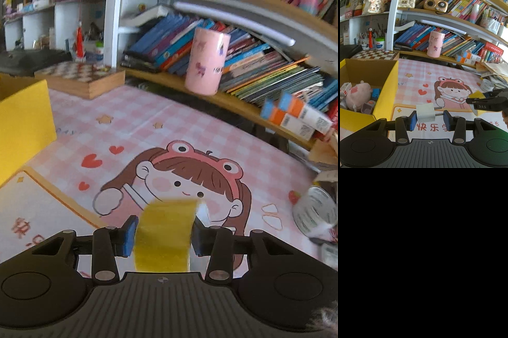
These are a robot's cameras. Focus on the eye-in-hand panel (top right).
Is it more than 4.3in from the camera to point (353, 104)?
Yes
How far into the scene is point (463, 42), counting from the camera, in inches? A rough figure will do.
Its depth is about 23in.
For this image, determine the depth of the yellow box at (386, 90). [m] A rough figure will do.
Close to 0.20m.
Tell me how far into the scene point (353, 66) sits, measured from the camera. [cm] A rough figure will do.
30cm or so.
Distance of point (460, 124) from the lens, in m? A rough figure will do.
0.08m, roughly.
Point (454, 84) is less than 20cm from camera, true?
No
